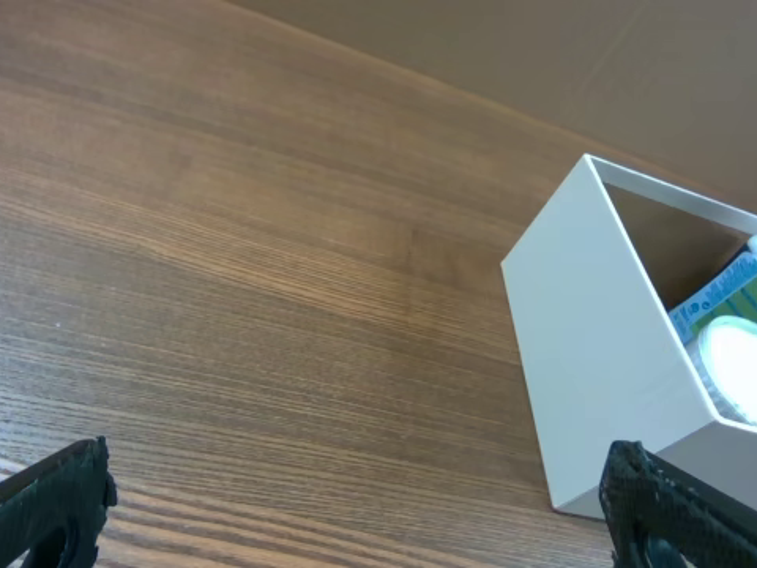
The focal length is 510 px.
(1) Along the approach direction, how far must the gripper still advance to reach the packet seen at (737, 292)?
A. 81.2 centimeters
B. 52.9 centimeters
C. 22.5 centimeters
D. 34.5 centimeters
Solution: C
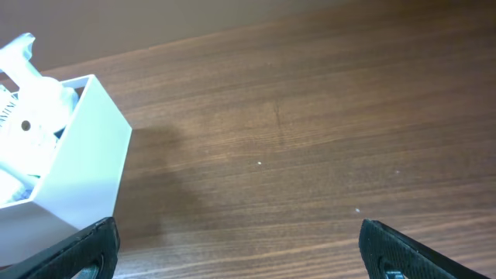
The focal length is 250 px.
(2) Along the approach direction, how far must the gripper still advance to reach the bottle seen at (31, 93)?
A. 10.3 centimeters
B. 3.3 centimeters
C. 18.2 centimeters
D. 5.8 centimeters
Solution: C
